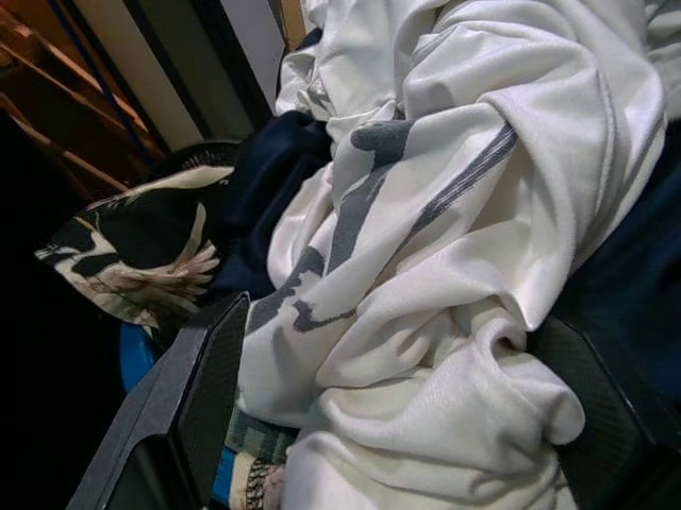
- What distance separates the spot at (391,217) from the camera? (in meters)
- Roughly 0.100 m.
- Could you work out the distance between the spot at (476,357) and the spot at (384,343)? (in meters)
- Roughly 0.020 m.
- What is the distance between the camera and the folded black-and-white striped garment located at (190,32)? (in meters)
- I can't tell, because I don't see any folded black-and-white striped garment.
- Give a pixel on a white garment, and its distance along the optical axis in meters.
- (425,266), 0.090 m
